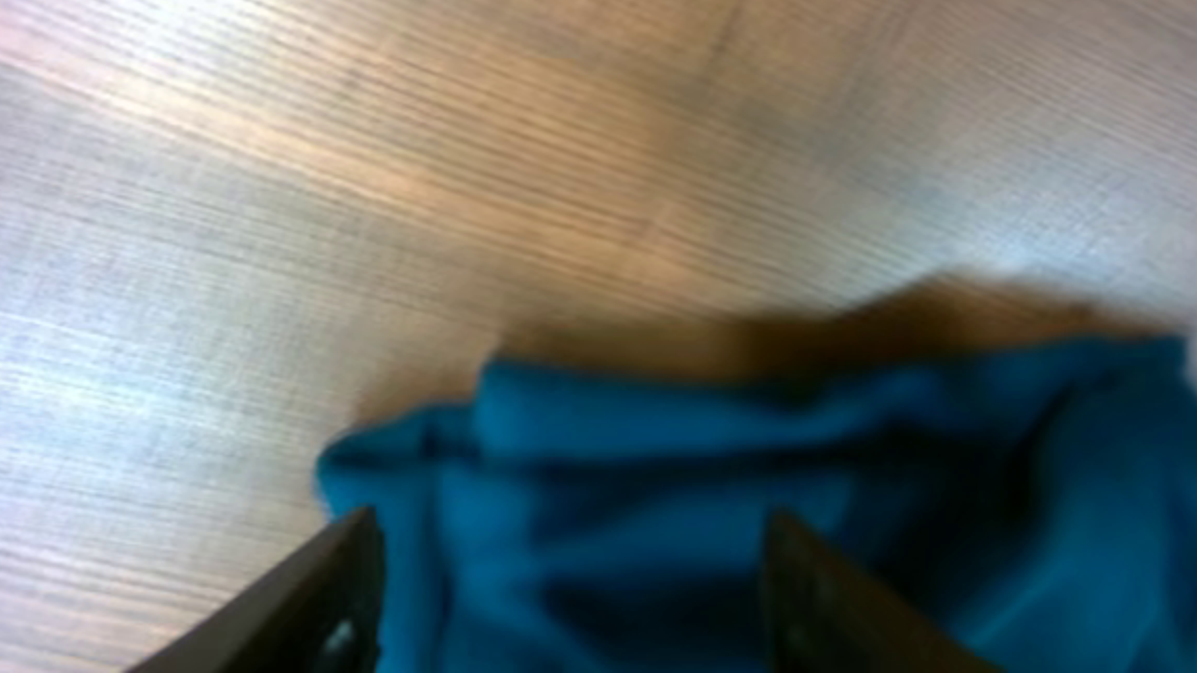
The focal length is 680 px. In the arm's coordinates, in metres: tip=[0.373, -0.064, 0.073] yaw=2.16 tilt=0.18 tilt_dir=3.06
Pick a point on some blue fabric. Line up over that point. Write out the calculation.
Blue fabric: at (545, 547)
Spot straight below the gripper: (538, 329)
Offset right in the image ≈ 0.000 m
Offset up in the image ≈ -0.055 m
Image right, in the arm's axes = (cos(yaw), sin(yaw)) = (cos(2.16), sin(2.16)) = (-0.556, 0.831)
Image up, in the arm's axes = (-sin(yaw), cos(yaw)) = (-0.831, -0.556)
Move = offset right × image right + offset up × image up = 0.000 × (-0.556, 0.831) + (-0.055) × (-0.831, -0.556) = (0.046, 0.031) m
Target = tip + move = (0.373, -0.064) + (0.046, 0.031) = (0.419, -0.033) m
Length of the move = √(0.046² + 0.031²) = 0.055 m
Lined up before moving (within 0.02 m)? 0.055 ≥ 0.02, so no
